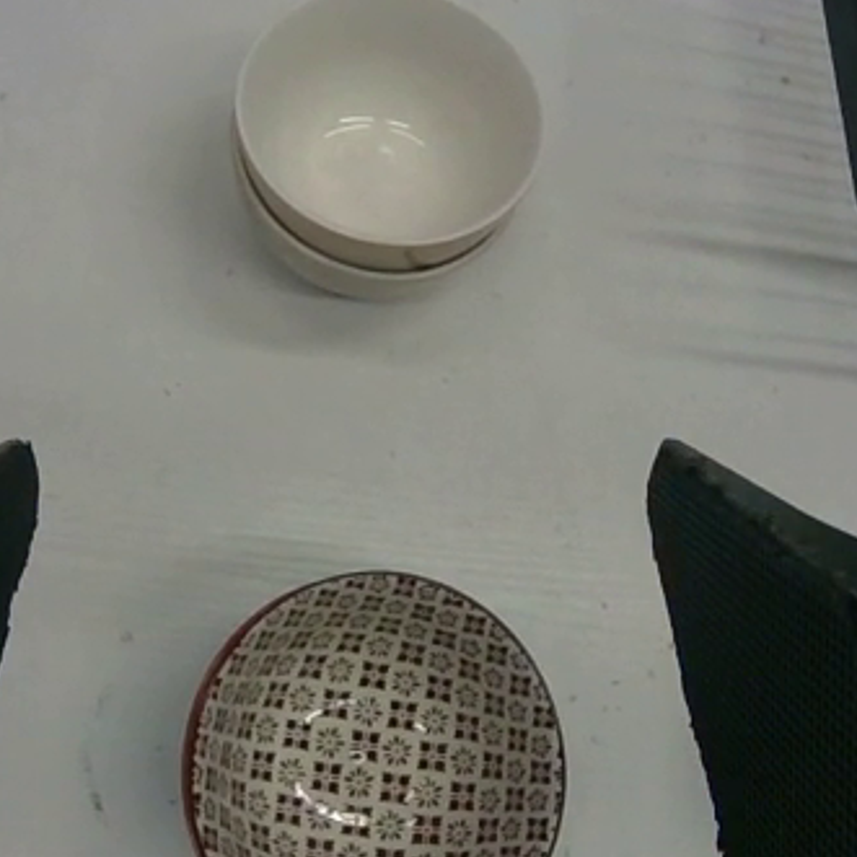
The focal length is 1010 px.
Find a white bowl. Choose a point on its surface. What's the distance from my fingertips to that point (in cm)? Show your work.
Where the fingertips would meet: at (331, 519), depth ≈ 14.8 cm
White bowl: at (384, 117), depth ≈ 44.2 cm
Forward = object depth - fingertip depth = 44.2 - 14.8 = 29.4 cm
Right of the fingertips ≈ 0.7 cm
Down from the fingertips ≈ -12.7 cm
Straight-line distance = sqrt(forward^2 + right^2 + down^2) = sqrt(29.4^2 + 0.7^2 + (-12.7)^2) = 32.0 cm
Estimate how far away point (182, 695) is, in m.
0.368
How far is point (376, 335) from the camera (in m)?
0.438
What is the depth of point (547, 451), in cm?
43.8
